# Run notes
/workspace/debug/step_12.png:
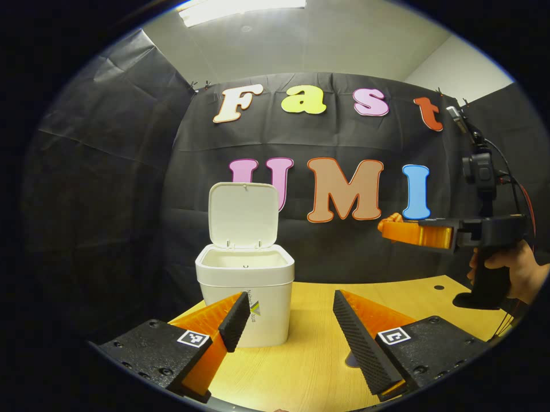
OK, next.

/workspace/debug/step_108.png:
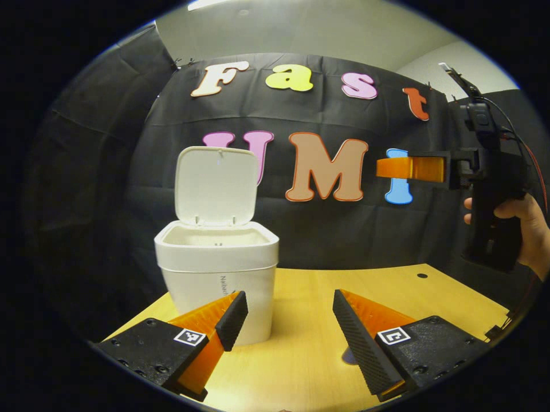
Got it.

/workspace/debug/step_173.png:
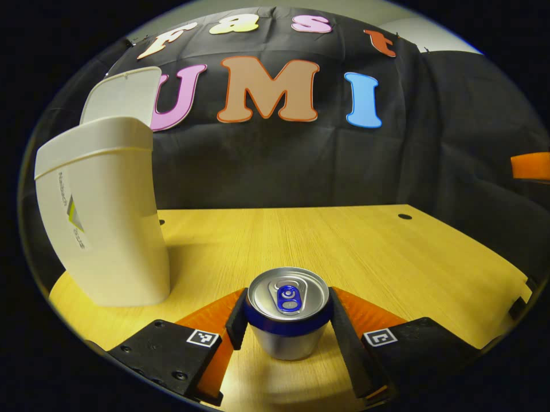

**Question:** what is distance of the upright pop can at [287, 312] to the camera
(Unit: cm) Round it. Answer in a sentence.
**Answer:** The depth at the upright pop can at [287, 312] is 10 cm.

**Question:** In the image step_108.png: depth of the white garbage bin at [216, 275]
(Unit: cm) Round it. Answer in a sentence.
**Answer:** The distance between the lens and the white garbage bin at [216, 275] is 23 cm.

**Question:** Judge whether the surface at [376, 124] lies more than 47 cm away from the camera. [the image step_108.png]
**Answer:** Yes

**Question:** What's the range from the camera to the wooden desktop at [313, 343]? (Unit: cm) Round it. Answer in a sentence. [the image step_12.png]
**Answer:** The depth at the wooden desktop at [313, 343] is 34 cm.

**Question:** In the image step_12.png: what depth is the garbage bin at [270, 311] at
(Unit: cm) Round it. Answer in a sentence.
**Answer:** Judging by eye, the garbage bin at [270, 311] is 31 cm from the camera.

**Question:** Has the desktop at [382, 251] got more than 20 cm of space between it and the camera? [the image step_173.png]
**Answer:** Yes

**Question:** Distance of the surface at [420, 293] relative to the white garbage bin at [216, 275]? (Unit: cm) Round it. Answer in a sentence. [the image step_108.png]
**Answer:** Measured in 3D, the distance from the white garbage bin at [216, 275] to the surface at [420, 293] is 73 cm.

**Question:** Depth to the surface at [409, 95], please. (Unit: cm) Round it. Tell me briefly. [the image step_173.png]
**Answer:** The surface at [409, 95] is at a depth of 43 cm.

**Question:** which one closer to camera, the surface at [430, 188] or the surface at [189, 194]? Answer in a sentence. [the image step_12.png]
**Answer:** Weighing the surface at [430, 188] against the surface at [189, 194] for camera distance, the nearer is the surface at [430, 188].

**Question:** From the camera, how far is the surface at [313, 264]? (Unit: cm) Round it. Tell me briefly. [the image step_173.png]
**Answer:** The depth at the surface at [313, 264] is 32 cm.

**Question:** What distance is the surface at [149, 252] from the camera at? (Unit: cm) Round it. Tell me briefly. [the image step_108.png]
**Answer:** The surface at [149, 252] is at a depth of 75 cm.

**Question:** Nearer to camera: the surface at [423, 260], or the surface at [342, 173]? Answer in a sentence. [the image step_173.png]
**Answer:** Of the two, the surface at [423, 260] and the surface at [342, 173], the one nearest the camera is the surface at [423, 260].

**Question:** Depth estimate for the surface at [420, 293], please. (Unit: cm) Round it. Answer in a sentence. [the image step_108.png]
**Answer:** The surface at [420, 293] lies at roughly 45 cm from the camera.

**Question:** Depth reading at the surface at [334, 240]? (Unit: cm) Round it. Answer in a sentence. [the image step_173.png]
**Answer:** The distance from the camera to the surface at [334, 240] is 41 cm.

